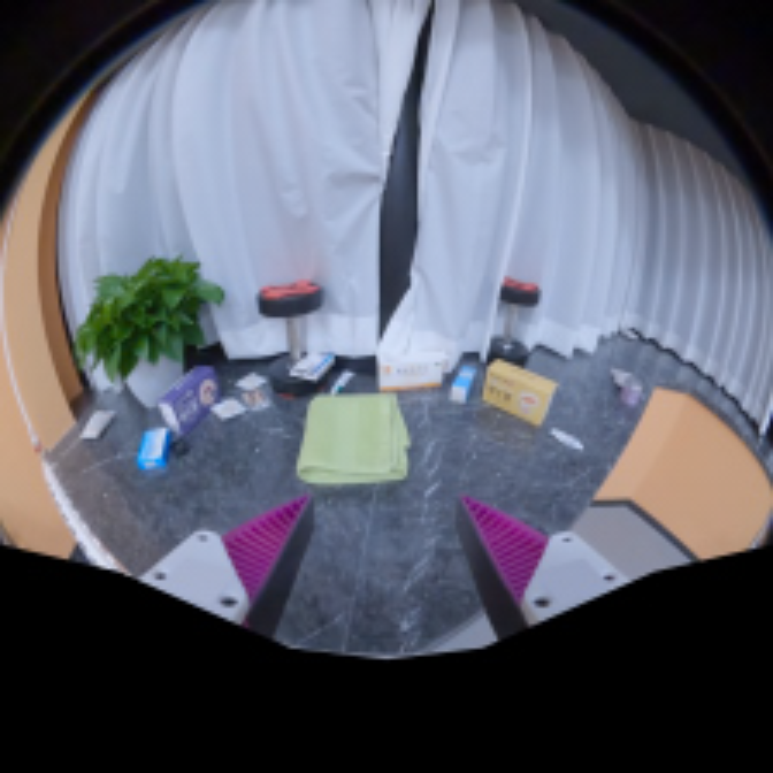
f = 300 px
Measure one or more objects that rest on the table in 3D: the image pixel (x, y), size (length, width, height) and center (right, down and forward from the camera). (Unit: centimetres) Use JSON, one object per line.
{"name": "green folded towel", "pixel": [357, 436], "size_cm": [20.4, 17.6, 6.8], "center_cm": [-5.8, 9.7, 58.1]}

